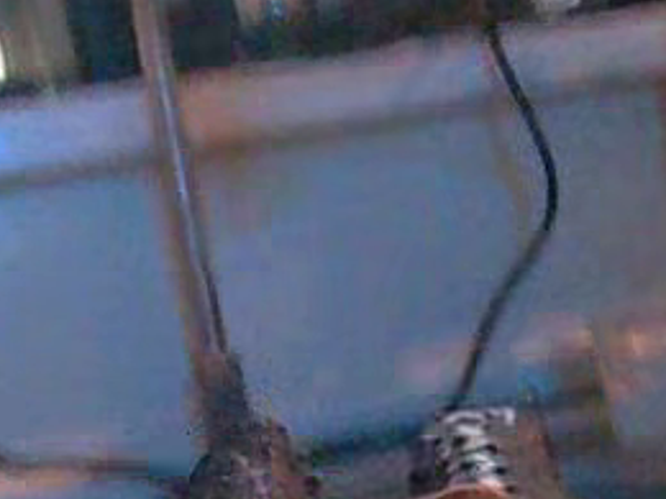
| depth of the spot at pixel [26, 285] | 52cm |
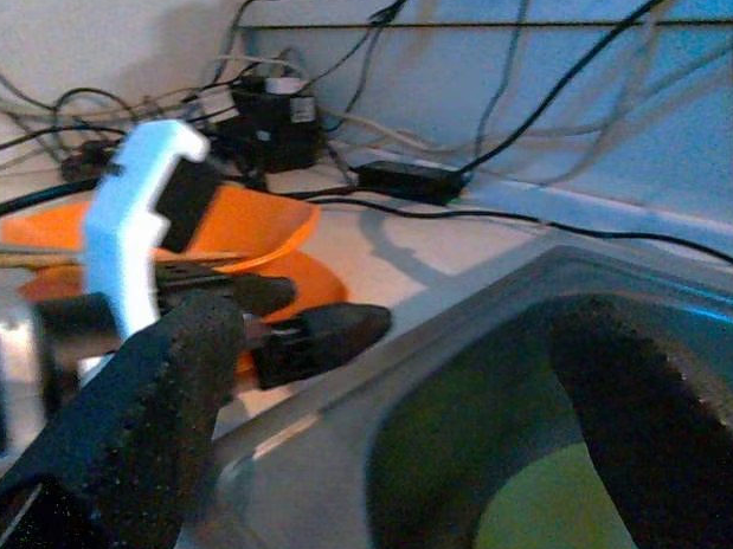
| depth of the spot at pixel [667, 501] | 7cm |
